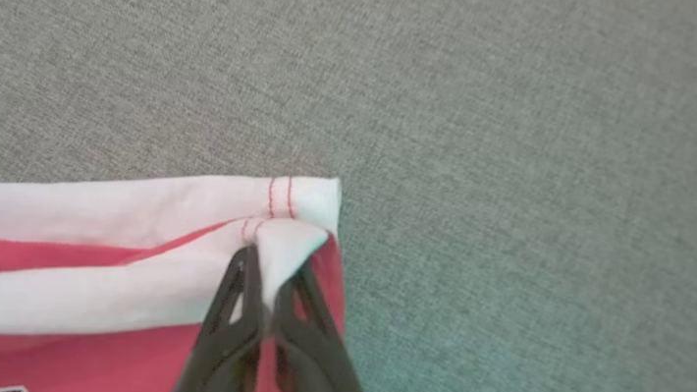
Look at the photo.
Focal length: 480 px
Estimate the distance between the camera and the spot at pixel (656,234). (in cm) Digits only. 15.9
So how far away from us is the spot at pixel (348,138) in this picture? (in cm) Digits only. 15.3
Report the point-to-point distance between the spot at pixel (268,45) and the spot at pixel (656,234). (in cm) Digits only. 13.0
If I'm looking through this camera, how far away is the spot at pixel (380,192)? (in cm) Digits only. 15.1
Is the separation between the spot at pixel (453,224) and the camera under 38 centimetres? Reply YES or NO. YES
Tell me the distance from the camera to the spot at pixel (493,196). (in cm) Digits only. 15.6
How far into the scene is the spot at pixel (268,45), counting from the camera? (in cm) Digits only. 15.8
